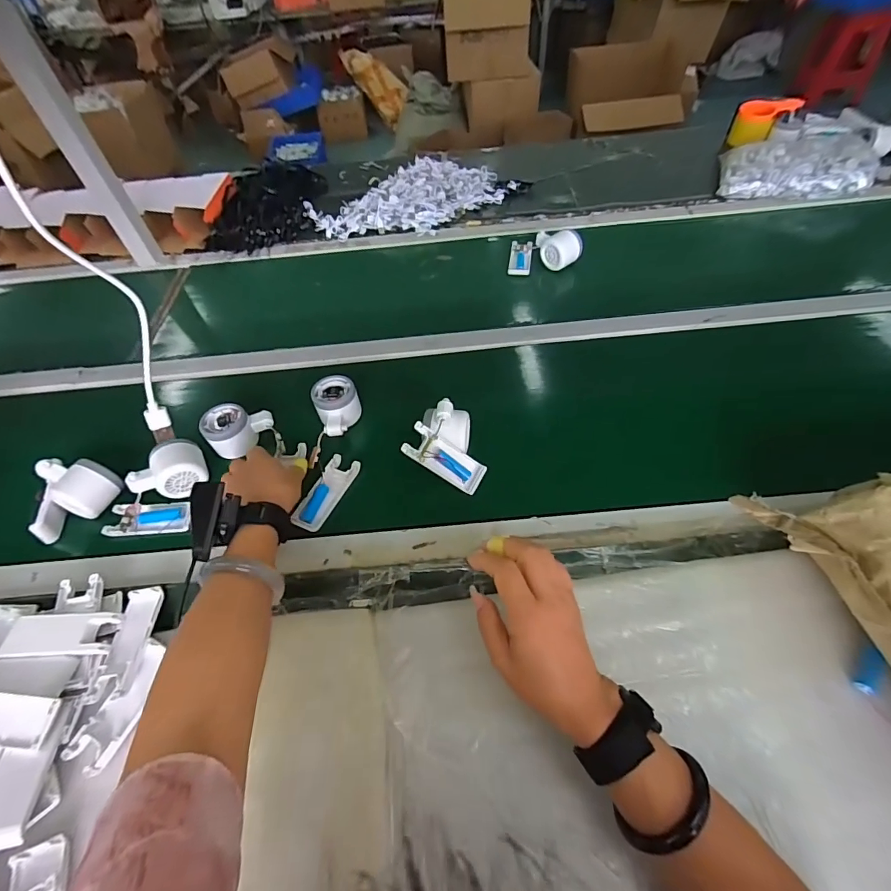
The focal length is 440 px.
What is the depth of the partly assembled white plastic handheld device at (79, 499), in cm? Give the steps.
Edges: (29, 530), (123, 482)
True size ≈ 12.8 cm
Size in pixels = √((123 − 29)² + (530 − 482)²) = 106 px
Depth = focal length × true size ÷ size in pixels = 440 × 12.8 ÷ 106 = 53.1 cm
